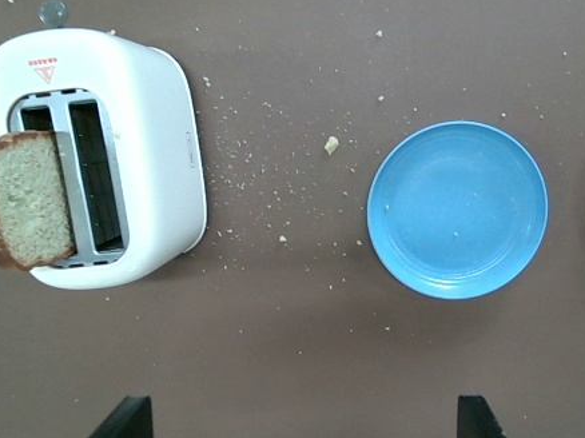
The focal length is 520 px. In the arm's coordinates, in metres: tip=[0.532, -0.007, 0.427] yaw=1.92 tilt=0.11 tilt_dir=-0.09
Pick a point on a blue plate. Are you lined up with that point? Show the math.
Blue plate: at (458, 204)
Going straight down, the gripper lands at: (347, 196)
Error right in the image: about 0.124 m
Error up in the image: about -0.010 m
Image right, in the arm's axes = (cos(yaw), sin(yaw)) = (cos(1.92), sin(1.92)) = (-0.342, 0.940)
Image up, in the arm's axes = (-sin(yaw), cos(yaw)) = (-0.940, -0.342)
Move = error right * image right + error up * image up = 0.124 * (-0.342, 0.940) + (-0.010) * (-0.940, -0.342) = (-0.033, 0.120) m
Goal = tip + move = (0.532, -0.007) + (-0.033, 0.120) = (0.499, 0.113) m
Length of the move = sqrt((-0.033)^2 + 0.120^2) = 0.124 m
Lined up (within 0.02 m)? 0.124 >= 0.02, so no
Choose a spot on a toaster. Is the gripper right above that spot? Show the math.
Toaster: at (114, 98)
Going straight down, the gripper lands at: (347, 196)
Error right in the image: about -0.184 m
Error up in the image: about 0.109 m
Image right, in the arm's axes = (cos(yaw), sin(yaw)) = (cos(1.92), sin(1.92)) = (-0.342, 0.940)
Image up, in the arm's axes = (-sin(yaw), cos(yaw)) = (-0.940, -0.342)
Move = error right * image right + error up * image up = -0.184 * (-0.342, 0.940) + 0.109 * (-0.940, -0.342) = (-0.040, -0.210) m
Goal = tip + move = (0.532, -0.007) + (-0.040, -0.210) = (0.492, -0.217) m
Length of the move = sqrt((-0.040)^2 + (-0.210)^2) = 0.214 m
Lined up (within 0.02 m)? 0.214 >= 0.02, so no
